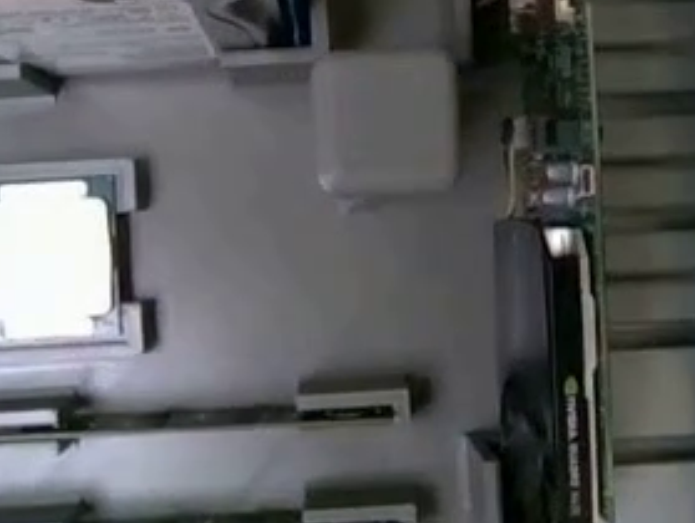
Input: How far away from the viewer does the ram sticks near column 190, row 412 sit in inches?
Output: Roughly 13.1 in.
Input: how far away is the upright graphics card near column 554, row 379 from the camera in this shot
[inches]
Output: Approximately 10.3 in.
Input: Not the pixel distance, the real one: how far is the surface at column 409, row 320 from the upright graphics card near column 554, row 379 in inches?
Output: 3.2 in or so.
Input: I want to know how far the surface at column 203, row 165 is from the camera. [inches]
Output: The camera is 13.0 in from the surface at column 203, row 165.
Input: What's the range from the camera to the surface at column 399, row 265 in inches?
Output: Roughly 13.1 in from the viewpoint.
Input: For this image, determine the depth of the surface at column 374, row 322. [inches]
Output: About 13.1 in from the camera.
